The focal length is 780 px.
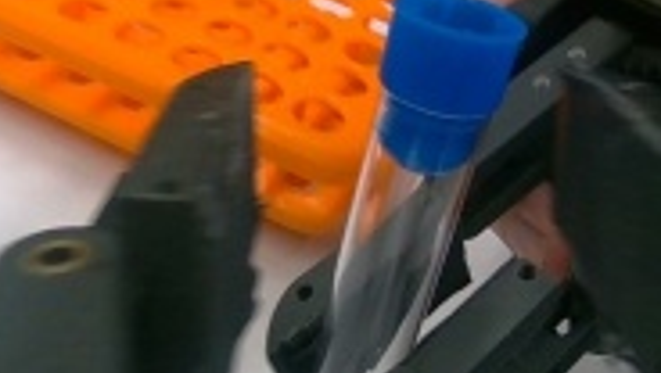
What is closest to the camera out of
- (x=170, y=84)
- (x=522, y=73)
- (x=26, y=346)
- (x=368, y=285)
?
(x=26, y=346)

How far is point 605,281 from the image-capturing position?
0.091m

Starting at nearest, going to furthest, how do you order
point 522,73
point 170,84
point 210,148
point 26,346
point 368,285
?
point 26,346 < point 210,148 < point 368,285 < point 522,73 < point 170,84

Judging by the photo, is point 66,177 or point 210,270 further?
point 66,177

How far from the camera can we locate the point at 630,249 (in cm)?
8.4

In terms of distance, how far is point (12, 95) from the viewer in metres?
0.278

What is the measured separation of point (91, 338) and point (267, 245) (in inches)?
8.31

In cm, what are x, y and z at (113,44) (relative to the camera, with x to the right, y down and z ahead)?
(-7.2, -4.7, 25.4)

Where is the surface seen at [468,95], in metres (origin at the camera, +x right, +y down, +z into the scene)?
(0.017, -0.011, 0.094)

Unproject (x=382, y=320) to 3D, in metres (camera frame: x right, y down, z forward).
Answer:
(0.007, 0.019, 0.113)

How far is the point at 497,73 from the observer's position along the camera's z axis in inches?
3.66

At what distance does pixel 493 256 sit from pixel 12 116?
186 mm

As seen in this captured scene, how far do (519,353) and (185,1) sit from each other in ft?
0.675

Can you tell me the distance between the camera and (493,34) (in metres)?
0.096

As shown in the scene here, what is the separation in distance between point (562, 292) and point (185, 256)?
2.59 inches

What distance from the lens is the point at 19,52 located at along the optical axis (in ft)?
0.926

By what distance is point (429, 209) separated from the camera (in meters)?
0.105

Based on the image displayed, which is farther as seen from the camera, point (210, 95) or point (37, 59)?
point (37, 59)

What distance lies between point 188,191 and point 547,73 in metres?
0.092

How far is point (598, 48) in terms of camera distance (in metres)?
0.147

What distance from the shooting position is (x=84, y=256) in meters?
0.071

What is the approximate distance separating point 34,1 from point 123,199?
0.211 meters
